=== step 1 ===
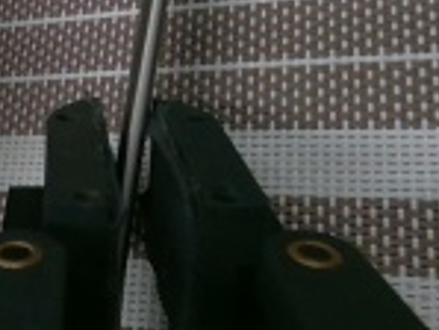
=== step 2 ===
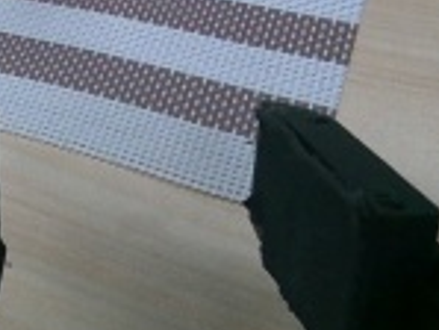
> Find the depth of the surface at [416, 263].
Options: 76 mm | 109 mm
76 mm
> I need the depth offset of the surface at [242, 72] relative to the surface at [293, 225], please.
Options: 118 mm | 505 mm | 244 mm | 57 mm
57 mm
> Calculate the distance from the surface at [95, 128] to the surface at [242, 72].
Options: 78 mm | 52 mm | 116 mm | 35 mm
35 mm
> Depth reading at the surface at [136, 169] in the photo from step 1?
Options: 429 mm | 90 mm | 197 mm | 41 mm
90 mm
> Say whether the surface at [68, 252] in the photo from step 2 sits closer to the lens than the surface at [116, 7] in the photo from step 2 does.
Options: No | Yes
Yes
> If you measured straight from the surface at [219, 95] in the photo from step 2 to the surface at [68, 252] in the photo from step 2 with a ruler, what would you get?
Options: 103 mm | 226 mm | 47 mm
47 mm
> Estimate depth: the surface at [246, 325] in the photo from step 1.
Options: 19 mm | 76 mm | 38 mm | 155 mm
76 mm
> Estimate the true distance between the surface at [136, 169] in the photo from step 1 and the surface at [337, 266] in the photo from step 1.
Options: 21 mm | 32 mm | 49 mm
32 mm
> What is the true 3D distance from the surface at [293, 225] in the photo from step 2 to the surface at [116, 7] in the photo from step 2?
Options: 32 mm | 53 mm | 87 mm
87 mm
